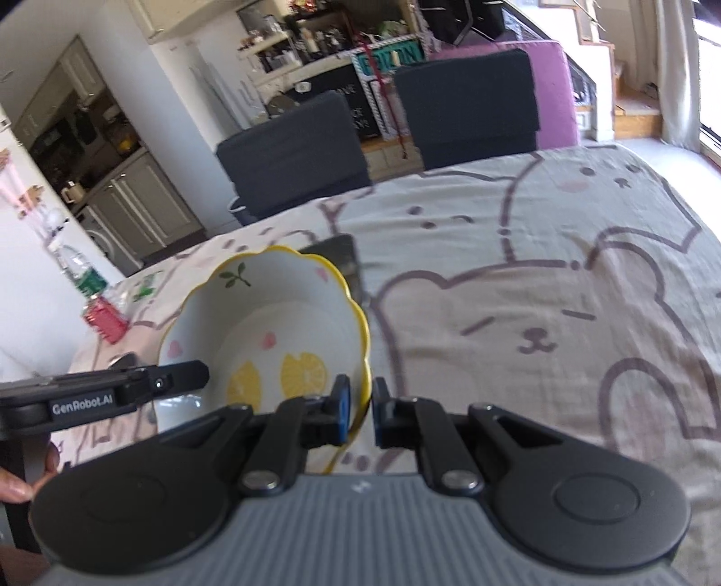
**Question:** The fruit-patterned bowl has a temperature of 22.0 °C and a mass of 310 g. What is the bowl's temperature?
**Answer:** 22.0 °C

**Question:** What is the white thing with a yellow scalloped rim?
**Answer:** It is a bowl decorated with fruit pictures.

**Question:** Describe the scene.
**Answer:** A tabletop with a cartoon animal cloth fills much of the view, with a scalloped bowl held up near the black gripper. A hand holds another device marked GenRobot on the left. Dark chairs, a kitchen area and stairs are in the background.

**Question:** I'd like the distance from the camera to the table @ (563, 280).
**Answer:** About 30.5 cm.

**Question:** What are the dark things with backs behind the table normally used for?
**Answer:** Sitting on.

**Question:** How far is it from the table @ (563, 280) over to pixel (604, 87)?
**Answer:** About 216.2 cm.

**Question:** Let me know the depth of pixel (642, 246).
**Answer:** About 28.5 cm.

